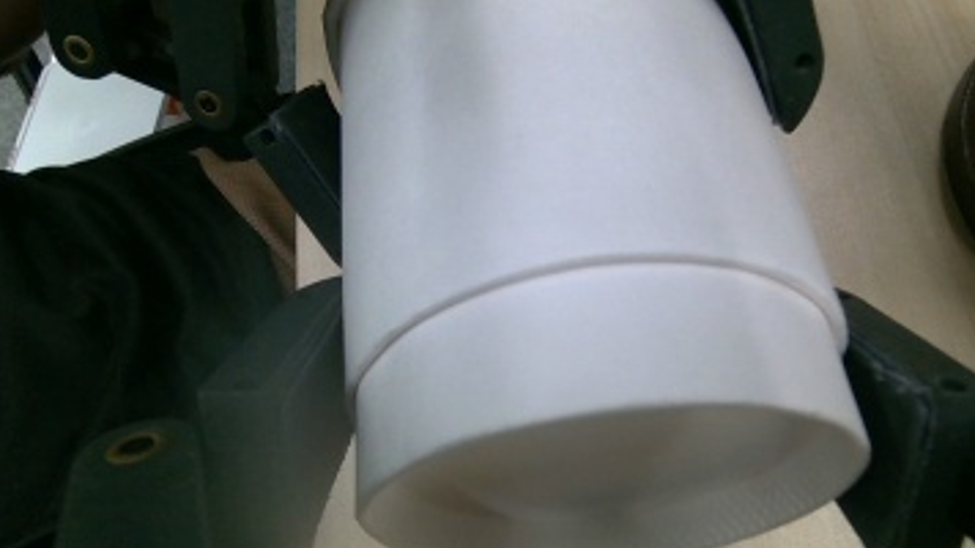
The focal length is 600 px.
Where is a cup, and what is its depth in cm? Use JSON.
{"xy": [576, 223], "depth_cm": 5.6}
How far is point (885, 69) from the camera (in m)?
0.17
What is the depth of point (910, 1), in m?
0.18
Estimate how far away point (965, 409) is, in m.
0.06
